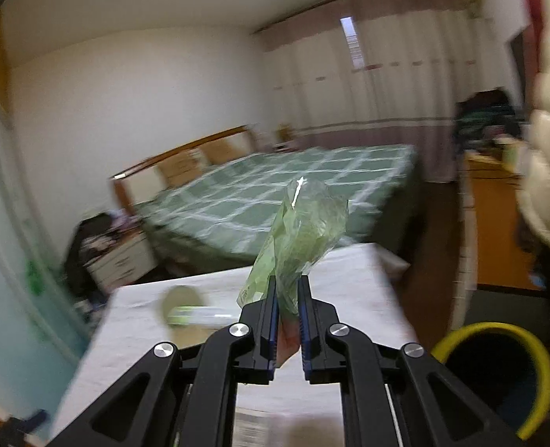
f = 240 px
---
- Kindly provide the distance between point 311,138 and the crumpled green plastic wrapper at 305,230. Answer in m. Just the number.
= 3.39
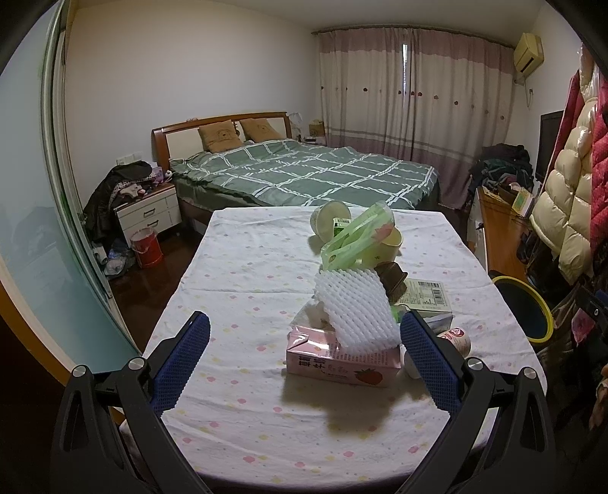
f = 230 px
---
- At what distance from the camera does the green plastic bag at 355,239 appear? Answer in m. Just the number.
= 0.36
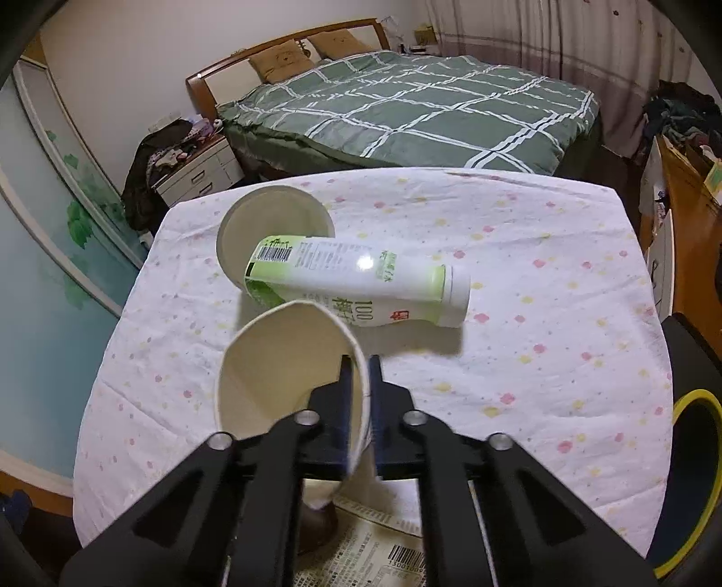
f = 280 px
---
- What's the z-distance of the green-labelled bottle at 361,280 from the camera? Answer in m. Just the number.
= 0.17
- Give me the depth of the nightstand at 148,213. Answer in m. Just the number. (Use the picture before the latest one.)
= 1.64
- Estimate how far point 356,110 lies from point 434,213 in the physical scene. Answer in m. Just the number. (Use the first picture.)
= 1.60
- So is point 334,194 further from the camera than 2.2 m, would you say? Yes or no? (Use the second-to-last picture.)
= no
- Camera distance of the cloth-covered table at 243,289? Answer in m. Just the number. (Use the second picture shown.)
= 0.38
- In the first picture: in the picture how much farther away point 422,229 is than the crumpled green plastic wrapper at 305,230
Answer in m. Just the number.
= 1.64
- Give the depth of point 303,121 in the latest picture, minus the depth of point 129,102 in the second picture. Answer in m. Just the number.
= -0.37
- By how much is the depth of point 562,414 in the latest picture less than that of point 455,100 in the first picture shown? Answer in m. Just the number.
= 1.69
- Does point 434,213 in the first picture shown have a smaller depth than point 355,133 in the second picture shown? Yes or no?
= yes
